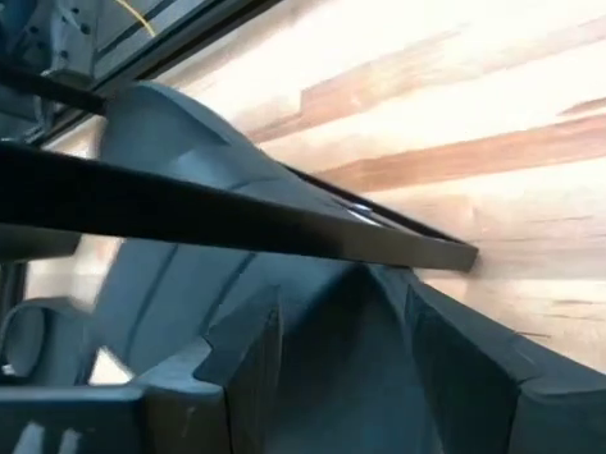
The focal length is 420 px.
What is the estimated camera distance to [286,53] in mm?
271

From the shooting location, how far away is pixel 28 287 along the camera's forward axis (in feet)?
1.883

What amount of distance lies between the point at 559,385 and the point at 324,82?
218mm

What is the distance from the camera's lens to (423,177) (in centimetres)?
19.6

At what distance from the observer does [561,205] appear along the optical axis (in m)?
0.157

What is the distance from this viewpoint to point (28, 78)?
21.7cm

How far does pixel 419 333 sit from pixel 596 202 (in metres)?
0.104

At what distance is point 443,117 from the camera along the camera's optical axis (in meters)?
0.193

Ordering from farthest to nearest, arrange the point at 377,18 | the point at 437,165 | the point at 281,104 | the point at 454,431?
the point at 281,104 → the point at 377,18 → the point at 437,165 → the point at 454,431

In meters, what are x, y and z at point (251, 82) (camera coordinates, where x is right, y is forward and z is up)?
(-0.036, 0.291, 0.101)

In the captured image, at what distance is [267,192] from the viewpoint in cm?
13.2

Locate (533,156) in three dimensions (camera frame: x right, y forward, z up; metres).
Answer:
(0.093, 0.166, 0.029)

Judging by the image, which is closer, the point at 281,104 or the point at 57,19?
the point at 281,104

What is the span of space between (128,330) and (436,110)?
16.4 centimetres

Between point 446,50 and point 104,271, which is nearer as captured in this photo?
point 446,50

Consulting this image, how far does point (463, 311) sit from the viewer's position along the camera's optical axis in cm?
8.5

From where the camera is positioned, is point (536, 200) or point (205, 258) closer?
point (205, 258)

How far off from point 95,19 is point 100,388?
377.7cm

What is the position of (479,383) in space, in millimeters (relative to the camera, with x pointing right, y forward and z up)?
(30, 69, -26)

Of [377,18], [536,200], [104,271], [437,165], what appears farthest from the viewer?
[104,271]

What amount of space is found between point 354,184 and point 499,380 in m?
0.165

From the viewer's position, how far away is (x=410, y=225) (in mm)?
197

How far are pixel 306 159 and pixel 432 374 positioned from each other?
0.580ft
